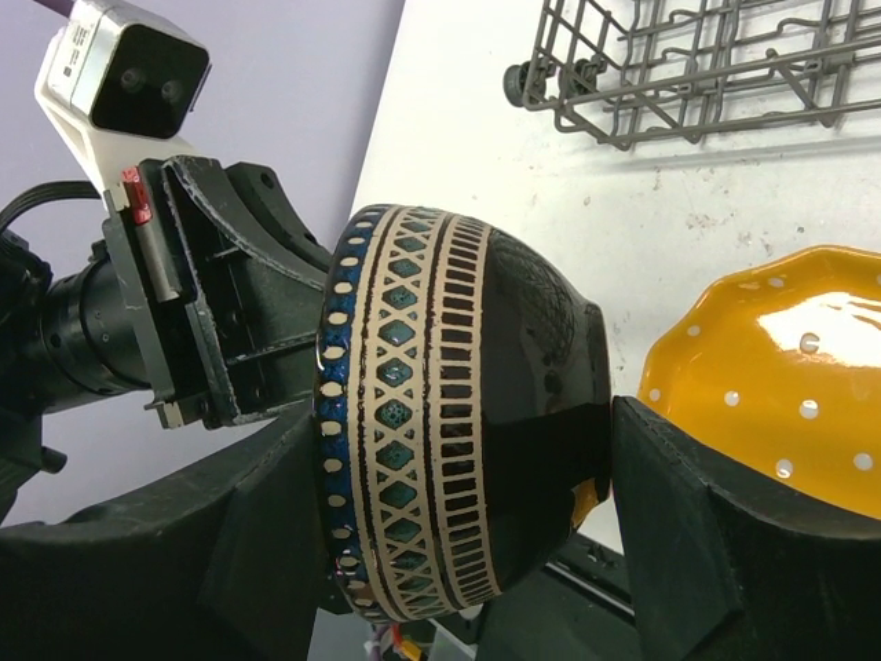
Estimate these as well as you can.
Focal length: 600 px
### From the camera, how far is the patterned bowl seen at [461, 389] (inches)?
4.6 inches

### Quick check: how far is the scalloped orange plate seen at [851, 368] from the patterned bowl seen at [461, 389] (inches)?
9.1 inches

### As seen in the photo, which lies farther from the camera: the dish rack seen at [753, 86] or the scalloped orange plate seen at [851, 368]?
The dish rack

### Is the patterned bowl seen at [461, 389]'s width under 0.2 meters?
Yes

